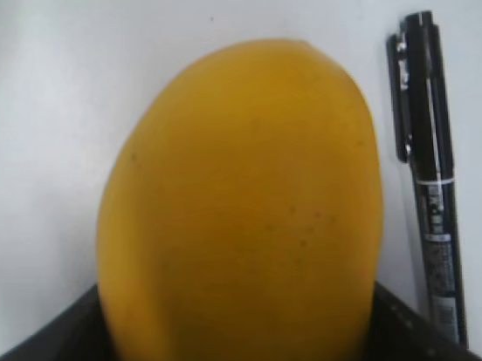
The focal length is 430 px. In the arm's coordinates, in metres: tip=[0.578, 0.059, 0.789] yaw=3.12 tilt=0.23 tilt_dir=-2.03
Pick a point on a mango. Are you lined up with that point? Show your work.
Mango: pixel (242, 227)
Going straight down, the gripper lands at: (237, 320)
Offset right in the picture ≈ -0.005 m
Offset up in the picture ≈ 0.036 m
Picture right, in the arm's axes = (cos(yaw), sin(yaw)) = (cos(3.12), sin(3.12)) = (-1.000, 0.022)
Picture up, in the arm's axes = (-sin(yaw), cos(yaw)) = (-0.022, -1.000)
Move = offset right × picture right + offset up × picture up = -0.005 × (-1.000, 0.022) + 0.036 × (-0.022, -1.000) = (0.004, -0.036) m
New position = tip + move = (0.578, 0.059) + (0.004, -0.036) = (0.582, 0.023) m
Distance to move = √(0.004² + (-0.036)²) = 0.036 m
Lined up (within 0.02 m)? 0.036 ≥ 0.02, so no
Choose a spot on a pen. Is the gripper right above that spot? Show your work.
Pen: pixel (428, 157)
Going straight down, the gripper lands at: (237, 320)
Offset right in the picture ≈ 0.056 m
Offset up in the picture ≈ 0.045 m
Picture right, in the arm's axes = (cos(yaw), sin(yaw)) = (cos(3.12), sin(3.12)) = (-1.000, 0.022)
Picture up, in the arm's axes = (-sin(yaw), cos(yaw)) = (-0.022, -1.000)
Move = offset right × picture right + offset up × picture up = 0.056 × (-1.000, 0.022) + 0.045 × (-0.022, -1.000) = (-0.057, -0.044) m
New position = tip + move = (0.578, 0.059) + (-0.057, -0.044) = (0.521, 0.015) m
Distance to move = √((-0.057)² + (-0.044)²) = 0.072 m
Lined up (within 0.02 m)? 0.072 ≥ 0.02, so no
